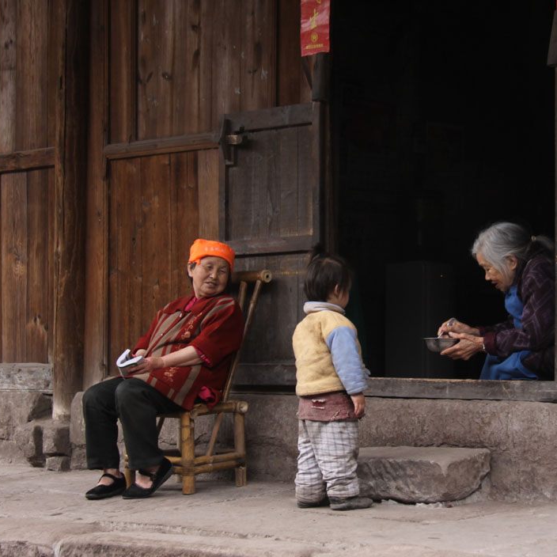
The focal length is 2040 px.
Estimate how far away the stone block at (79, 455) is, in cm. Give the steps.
Edge pixels: (82, 444), (82, 469)
Actual size ~ 14.8 cm
Size in pixels = 469 - 444 = 25 px
Depth = focal length * actual size / size in pixels = 2040 * 14.8 / 25 = 1207.7 cm
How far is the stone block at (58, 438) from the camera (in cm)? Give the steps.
Edge pixels: (56, 420), (56, 455)
Actual size ~ 21.0 cm
Size in pixels = 455 - 420 = 35 px
Depth = focal length * actual size / size in pixels = 2040 * 21.0 / 35 = 1224.0 cm
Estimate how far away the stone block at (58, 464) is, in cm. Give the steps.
Edge pixels: (44, 463), (70, 463)
Actual size ~ 15.0 cm
Size in pixels = 70 - 44 = 26 px
Depth = focal length * actual size / size in pixels = 2040 * 15.0 / 26 = 1176.9 cm
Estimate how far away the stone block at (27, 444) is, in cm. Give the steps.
Edge pixels: (30, 422), (33, 467)
Actual size ~ 27.0 cm
Size in pixels = sqrt((33 - 30)**2 + (467 - 422)**2) = 45 px
Depth = focal length * actual size / size in pixels = 2040 * 27.0 / 45 = 1224.0 cm
